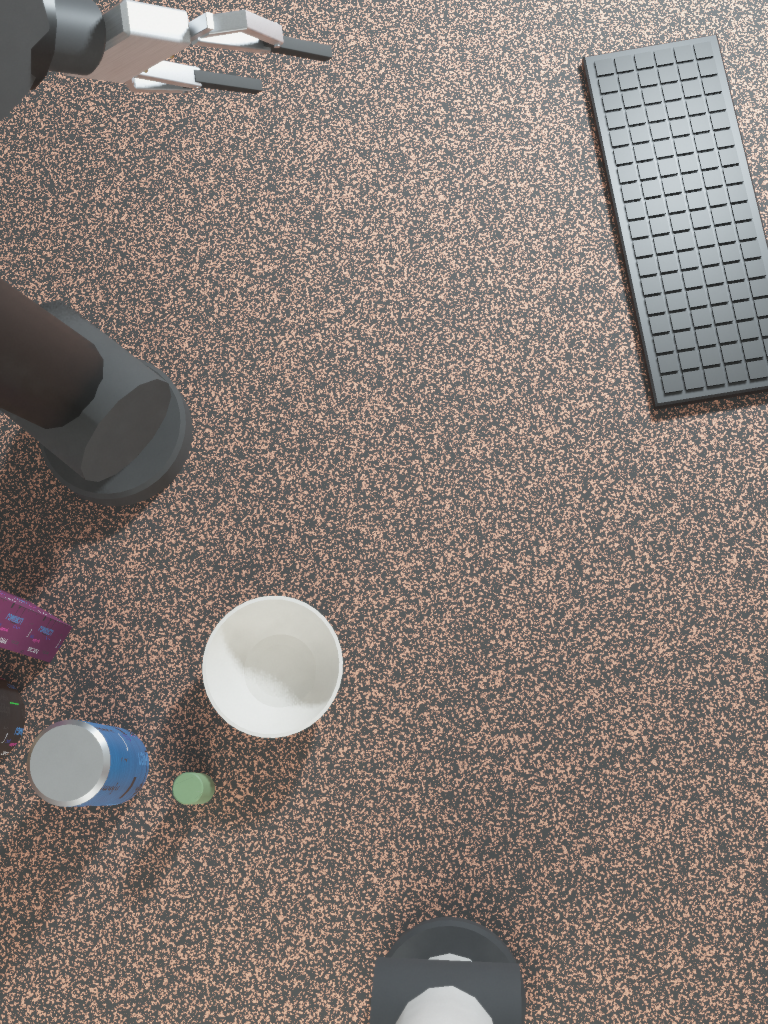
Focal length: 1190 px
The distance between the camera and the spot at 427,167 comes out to 1.143 meters.
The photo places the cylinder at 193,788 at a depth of 0.976 meters.
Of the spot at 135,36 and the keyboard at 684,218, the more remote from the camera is the keyboard at 684,218.
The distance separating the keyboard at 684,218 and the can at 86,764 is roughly 0.709 meters.
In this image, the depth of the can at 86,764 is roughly 0.913 meters.
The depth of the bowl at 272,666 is 1.038 meters.
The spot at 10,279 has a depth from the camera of 1.147 meters.
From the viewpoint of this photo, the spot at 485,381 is 1.089 meters away.
